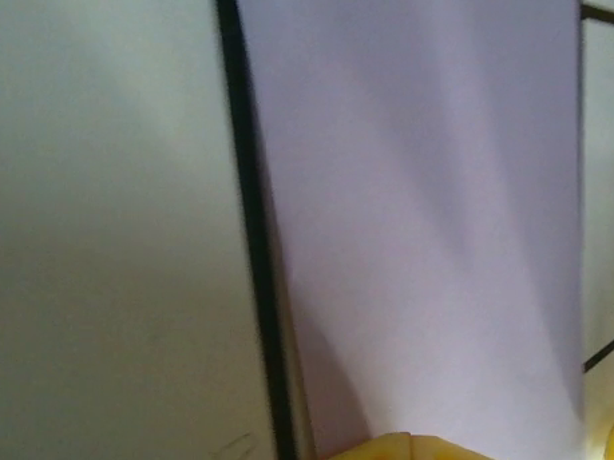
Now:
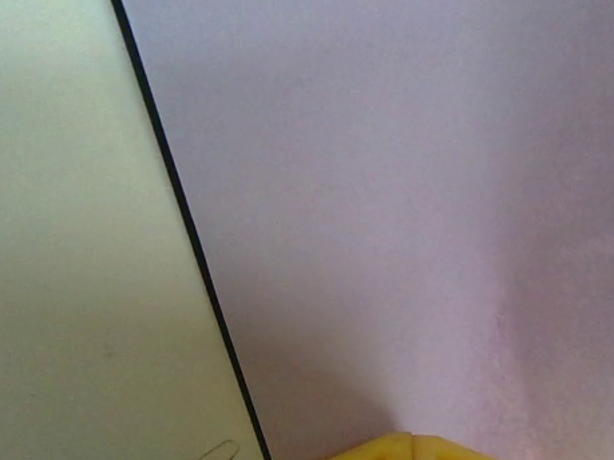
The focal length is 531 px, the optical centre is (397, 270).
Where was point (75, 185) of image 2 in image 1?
[148, 151]
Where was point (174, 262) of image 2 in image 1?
[227, 246]
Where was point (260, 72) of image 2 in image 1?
[328, 69]
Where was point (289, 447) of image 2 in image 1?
[300, 444]
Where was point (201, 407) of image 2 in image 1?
[229, 397]
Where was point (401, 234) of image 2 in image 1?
[421, 246]
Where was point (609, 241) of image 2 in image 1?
[575, 275]
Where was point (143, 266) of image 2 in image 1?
[198, 246]
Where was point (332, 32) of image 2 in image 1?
[392, 42]
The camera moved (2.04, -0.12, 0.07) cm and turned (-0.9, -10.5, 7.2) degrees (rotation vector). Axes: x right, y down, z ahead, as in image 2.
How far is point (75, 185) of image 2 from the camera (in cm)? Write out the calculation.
Same point in image 1: (148, 151)
Lens distortion: small
With the camera's turn undone = (148, 151) rotated by (0.9, 10.5, -7.2) degrees = (245, 175)
Parallax in x = 245 − 75 = 170 px
Pixels from centre = 245 − 397 = -152 px
Depth = (focal length × move right − pixels from centre × move ahead) ÷ parallax = (531 × 2.04 − (-152) × 0.07) ÷ 170 = (1083.24 − (-10.64)) ÷ 170 = 1093.88 ÷ 170 = 6.4 cm
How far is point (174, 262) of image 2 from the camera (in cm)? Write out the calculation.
Same point in image 1: (227, 246)
Lens distortion: small
With the camera's turn undone = (227, 246) rotated by (0.9, 10.5, -7.2) degrees = (327, 253)
Parallax in x = 327 − 174 = 153 px
Pixels from centre = 327 − 397 = -70 px
Depth = (focal length × move right − pixels from centre × move ahead) ÷ parallax = (531 × 2.04 − (-70) × 0.07) ÷ 153 = (1083.24 − (-4.9)) ÷ 153 = 1088.14 ÷ 153 = 7.1 cm
